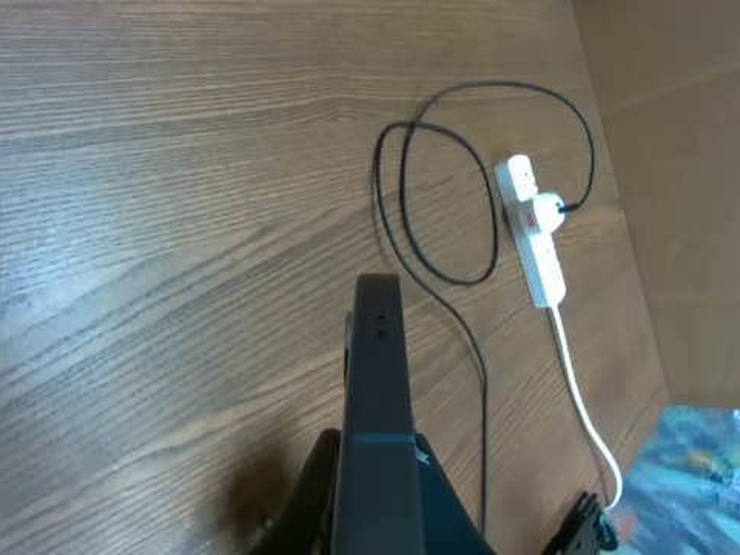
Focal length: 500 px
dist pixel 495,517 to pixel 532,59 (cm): 66.1
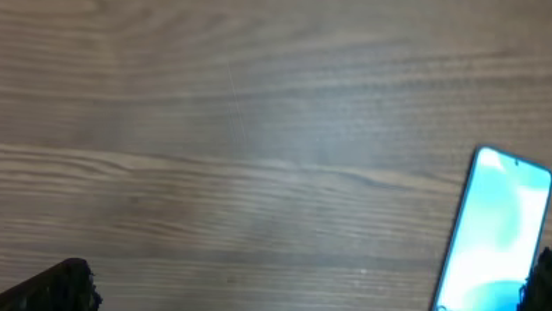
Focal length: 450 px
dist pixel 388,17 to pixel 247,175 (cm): 18.8
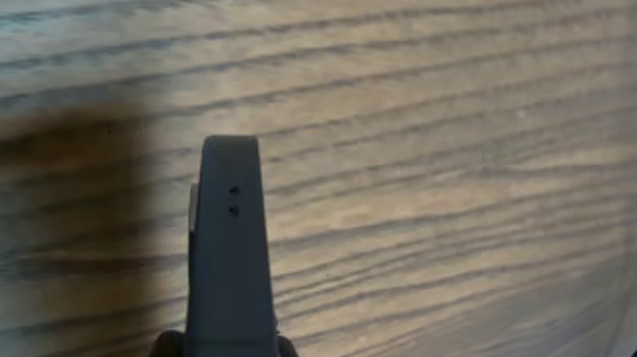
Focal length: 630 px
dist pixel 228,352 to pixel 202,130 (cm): 6.0
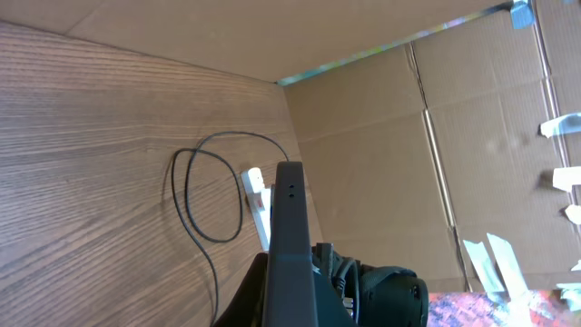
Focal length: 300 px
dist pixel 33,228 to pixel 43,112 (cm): 14.4
